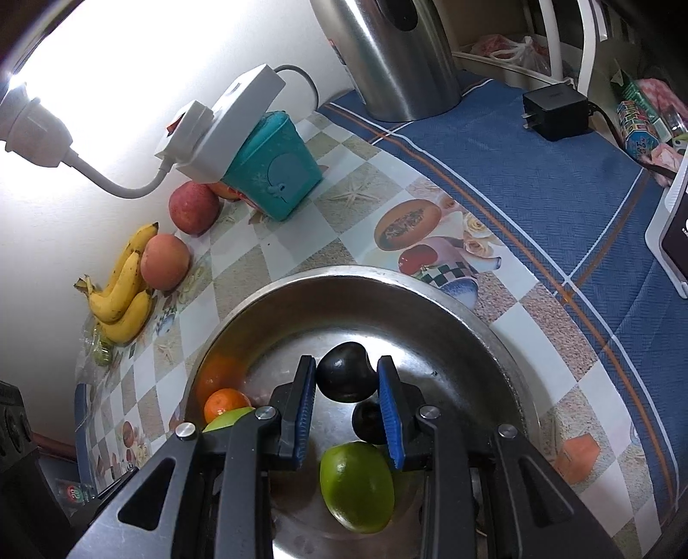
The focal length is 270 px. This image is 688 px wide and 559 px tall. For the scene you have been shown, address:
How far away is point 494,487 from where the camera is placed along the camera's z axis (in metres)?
0.051

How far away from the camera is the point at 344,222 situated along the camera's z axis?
0.212 meters

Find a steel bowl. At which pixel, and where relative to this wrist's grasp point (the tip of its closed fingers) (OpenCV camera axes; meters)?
(344, 280), offset (0.000, -0.045, 0.021)

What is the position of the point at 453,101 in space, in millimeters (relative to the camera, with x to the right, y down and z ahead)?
(124, -218, 217)

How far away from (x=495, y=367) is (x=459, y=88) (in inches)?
12.02

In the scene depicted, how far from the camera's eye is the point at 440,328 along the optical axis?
0.124 meters

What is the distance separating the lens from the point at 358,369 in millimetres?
114

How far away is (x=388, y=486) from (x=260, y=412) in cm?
7.7

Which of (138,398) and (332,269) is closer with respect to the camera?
(332,269)

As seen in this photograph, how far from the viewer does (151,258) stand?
0.257 meters

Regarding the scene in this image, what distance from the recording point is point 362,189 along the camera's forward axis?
0.218 meters

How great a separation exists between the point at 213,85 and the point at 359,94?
207 mm

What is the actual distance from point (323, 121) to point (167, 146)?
24.9cm

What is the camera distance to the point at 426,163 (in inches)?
7.87

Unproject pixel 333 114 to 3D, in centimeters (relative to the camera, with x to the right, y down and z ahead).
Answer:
(-1.3, -25.8, 31.1)

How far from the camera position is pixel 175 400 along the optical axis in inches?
8.67

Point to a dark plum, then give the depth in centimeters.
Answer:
[344, 379], 11.3 centimeters

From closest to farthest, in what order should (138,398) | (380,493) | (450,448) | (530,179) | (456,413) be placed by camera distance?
(450,448) < (380,493) < (456,413) < (530,179) < (138,398)

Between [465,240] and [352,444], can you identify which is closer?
[352,444]
